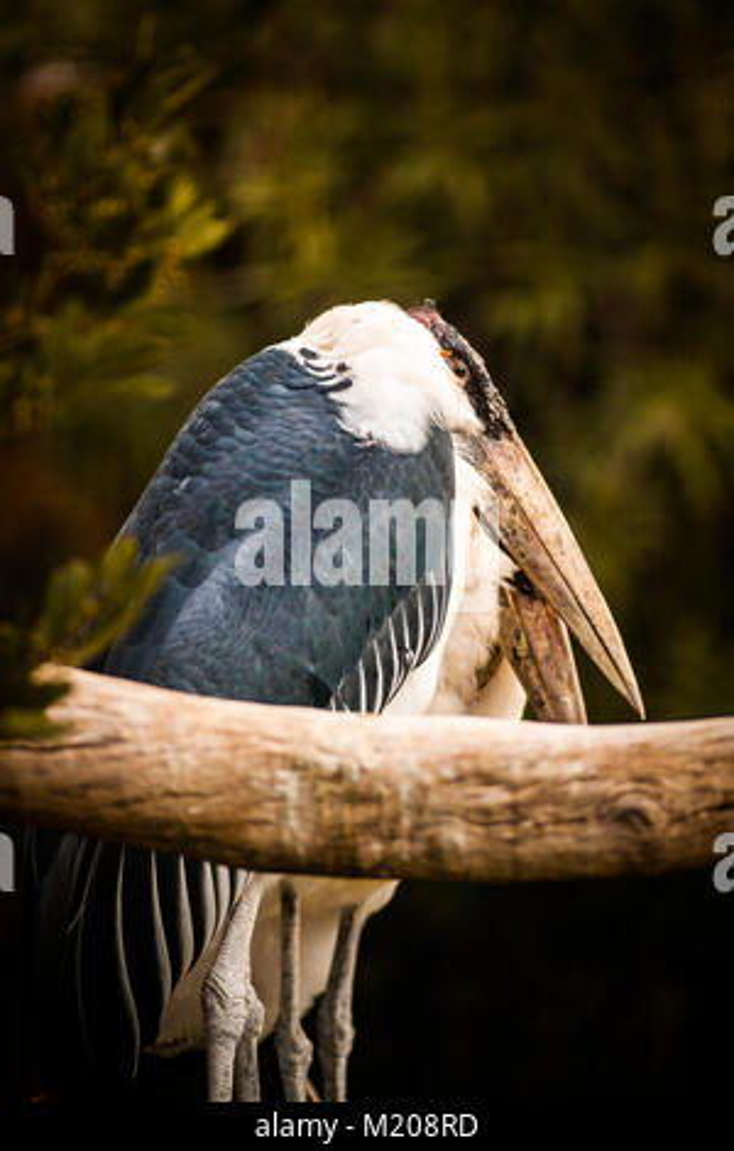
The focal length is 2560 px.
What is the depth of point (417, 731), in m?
1.952
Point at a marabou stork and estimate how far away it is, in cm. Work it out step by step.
Location: (316, 655)
Endpoints: (133, 1073), (456, 331)
Span in the image = √((456 - 133)² + (1073 - 331)²) = 809 px
Actual span ≈ 72.0 cm
Depth = focal length × actual span / span in the image = 2560 × 72.0 / 809 = 227.8 cm
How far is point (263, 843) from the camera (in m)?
1.932
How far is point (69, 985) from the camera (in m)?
2.181
